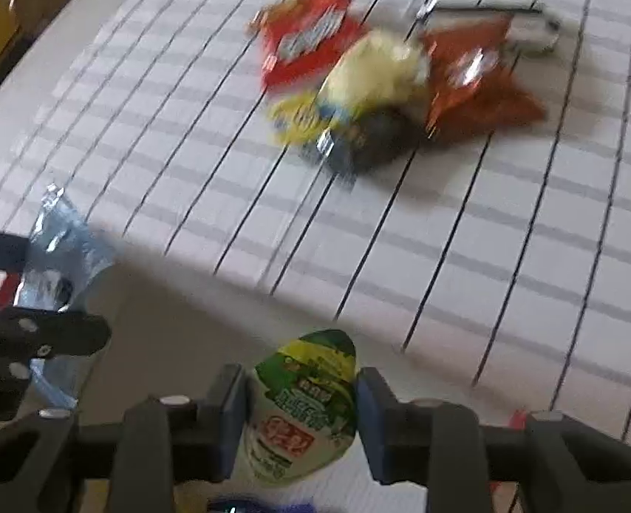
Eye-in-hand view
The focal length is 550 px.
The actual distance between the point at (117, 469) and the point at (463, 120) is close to 34.4 cm.
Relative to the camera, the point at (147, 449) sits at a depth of 7.7 cm.
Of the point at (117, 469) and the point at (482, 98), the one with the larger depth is the point at (482, 98).
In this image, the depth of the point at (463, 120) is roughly 36.4 cm.
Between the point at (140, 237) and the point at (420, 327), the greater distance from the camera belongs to the point at (140, 237).
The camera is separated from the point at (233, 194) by 40.8 cm.
